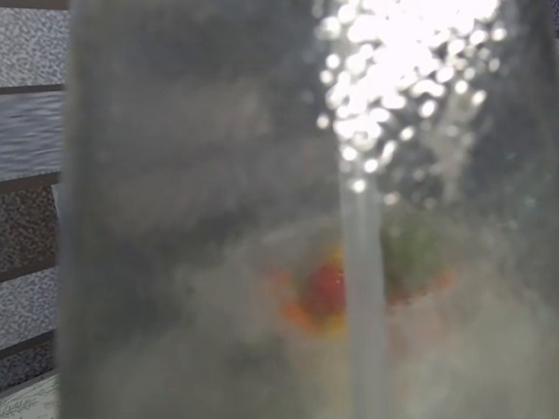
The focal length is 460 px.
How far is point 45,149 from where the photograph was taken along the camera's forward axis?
0.591 meters

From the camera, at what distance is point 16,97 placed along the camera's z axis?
0.565 metres

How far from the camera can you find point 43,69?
22.59 inches

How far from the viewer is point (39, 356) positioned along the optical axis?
0.634m

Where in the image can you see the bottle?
[253, 226]

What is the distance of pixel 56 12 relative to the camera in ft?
1.864

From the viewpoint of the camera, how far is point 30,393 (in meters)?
0.573

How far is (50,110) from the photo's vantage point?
1.925 ft
